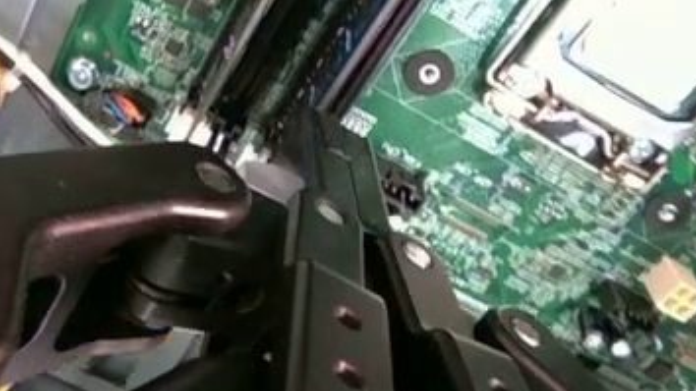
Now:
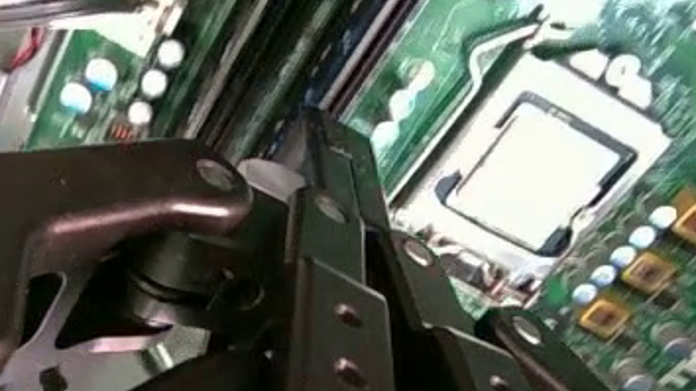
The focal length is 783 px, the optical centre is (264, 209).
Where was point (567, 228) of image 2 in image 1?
out of view
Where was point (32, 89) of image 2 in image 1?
out of view
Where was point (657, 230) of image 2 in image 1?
out of view
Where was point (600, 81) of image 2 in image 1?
out of view
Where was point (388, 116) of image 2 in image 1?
out of view
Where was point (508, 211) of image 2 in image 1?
[638, 67]
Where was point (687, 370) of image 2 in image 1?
out of view
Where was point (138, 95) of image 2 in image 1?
out of view
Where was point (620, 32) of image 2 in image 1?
out of view
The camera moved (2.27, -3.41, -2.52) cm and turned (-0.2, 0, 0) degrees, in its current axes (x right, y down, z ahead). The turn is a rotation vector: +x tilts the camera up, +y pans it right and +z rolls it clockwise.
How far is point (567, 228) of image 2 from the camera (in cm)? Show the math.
In image 1: out of view, so can't triangulate
Estimated depth: about 20.5 cm
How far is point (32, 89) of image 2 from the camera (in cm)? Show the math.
In image 1: out of view, so can't triangulate
Estimated depth: about 21.1 cm
